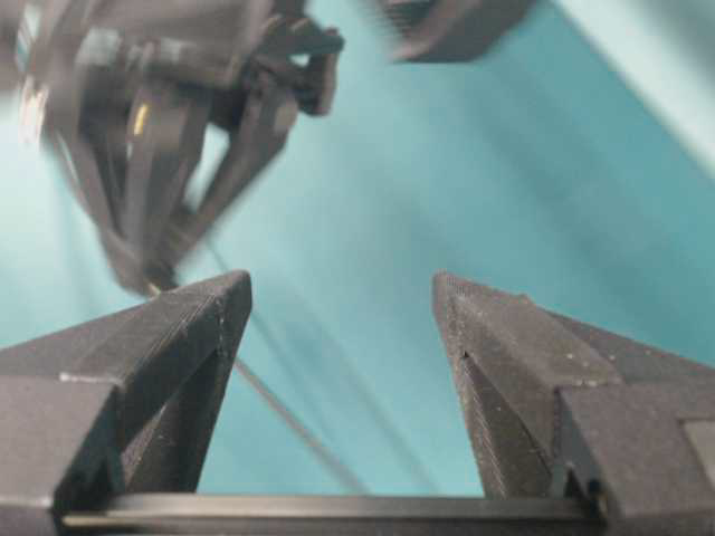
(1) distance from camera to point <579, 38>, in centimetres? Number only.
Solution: 49.7
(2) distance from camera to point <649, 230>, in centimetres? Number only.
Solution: 43.8
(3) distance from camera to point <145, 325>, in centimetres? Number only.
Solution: 10.1
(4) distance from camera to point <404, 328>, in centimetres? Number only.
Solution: 39.3
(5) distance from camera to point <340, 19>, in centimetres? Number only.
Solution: 46.9
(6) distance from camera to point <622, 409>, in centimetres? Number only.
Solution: 7.9
